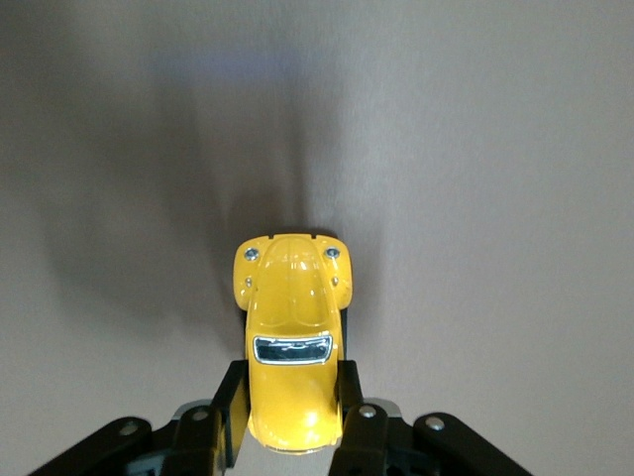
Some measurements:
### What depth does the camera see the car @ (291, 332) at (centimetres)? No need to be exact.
14cm

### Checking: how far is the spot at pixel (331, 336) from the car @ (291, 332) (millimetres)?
14mm

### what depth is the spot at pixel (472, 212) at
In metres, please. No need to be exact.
0.16m

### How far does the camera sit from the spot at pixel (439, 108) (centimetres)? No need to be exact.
15cm

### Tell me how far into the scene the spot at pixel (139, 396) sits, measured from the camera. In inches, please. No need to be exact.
7in

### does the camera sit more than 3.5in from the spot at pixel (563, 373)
yes

